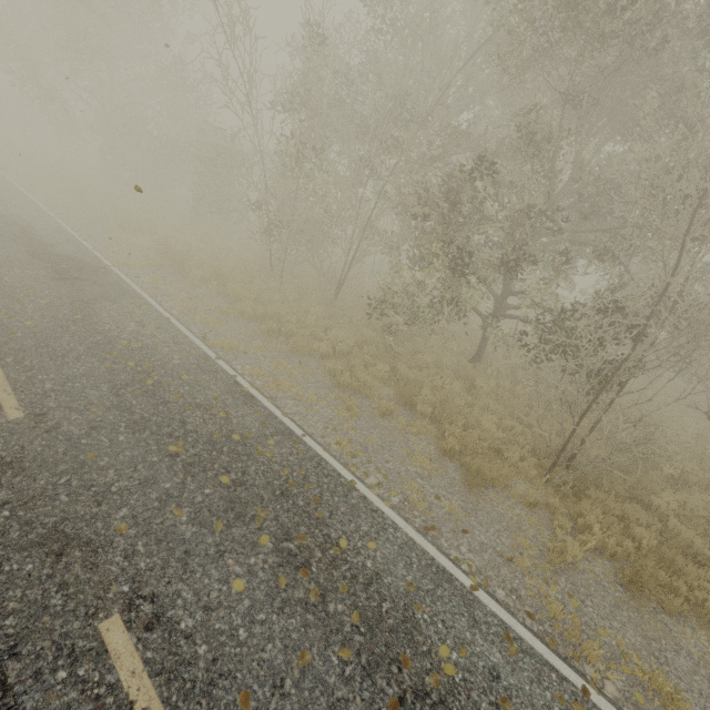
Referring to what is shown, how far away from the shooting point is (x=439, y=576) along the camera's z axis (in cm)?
500

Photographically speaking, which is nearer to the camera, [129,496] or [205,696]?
[205,696]

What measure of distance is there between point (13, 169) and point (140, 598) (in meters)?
26.5

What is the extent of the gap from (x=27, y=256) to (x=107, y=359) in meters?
6.10

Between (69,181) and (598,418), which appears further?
(69,181)

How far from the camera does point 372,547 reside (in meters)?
5.04

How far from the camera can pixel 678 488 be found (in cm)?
952

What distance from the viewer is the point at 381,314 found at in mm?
11242

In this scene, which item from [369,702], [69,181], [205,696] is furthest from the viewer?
[69,181]

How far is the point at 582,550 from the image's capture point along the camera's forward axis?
20.2 feet

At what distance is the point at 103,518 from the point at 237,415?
271cm

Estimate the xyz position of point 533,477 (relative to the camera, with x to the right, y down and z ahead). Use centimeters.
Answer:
(419, 289, 836)

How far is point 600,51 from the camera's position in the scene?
743 cm

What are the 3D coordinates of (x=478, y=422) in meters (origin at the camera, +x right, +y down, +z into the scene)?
(3.27, 1.78, 9.40)

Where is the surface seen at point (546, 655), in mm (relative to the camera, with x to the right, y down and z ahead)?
(2409, 3777, 4469)

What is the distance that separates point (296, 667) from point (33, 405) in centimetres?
532

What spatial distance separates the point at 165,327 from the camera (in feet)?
29.3

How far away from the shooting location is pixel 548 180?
10.2 meters

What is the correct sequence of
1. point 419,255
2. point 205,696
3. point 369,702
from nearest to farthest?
point 205,696 < point 369,702 < point 419,255

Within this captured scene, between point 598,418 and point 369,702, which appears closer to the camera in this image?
point 369,702

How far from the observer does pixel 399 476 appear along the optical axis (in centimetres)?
683

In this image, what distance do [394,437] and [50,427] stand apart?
603cm
